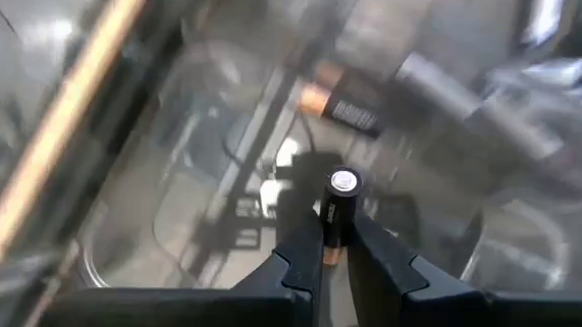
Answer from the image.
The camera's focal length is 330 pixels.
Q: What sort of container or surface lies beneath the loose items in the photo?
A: A clear plastic bin or tray
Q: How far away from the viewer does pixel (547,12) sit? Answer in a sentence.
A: I'd say 15.9cm.
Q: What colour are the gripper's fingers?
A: Black
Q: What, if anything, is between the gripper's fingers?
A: A black and copper battery is between the gripper's fingers.
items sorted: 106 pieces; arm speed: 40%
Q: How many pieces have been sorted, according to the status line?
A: 106 pieces
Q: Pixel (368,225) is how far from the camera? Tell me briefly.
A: 9.1cm.
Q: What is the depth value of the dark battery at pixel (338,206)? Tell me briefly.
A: 8.6cm from the camera.
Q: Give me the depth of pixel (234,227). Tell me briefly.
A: Approximately 17.4cm.
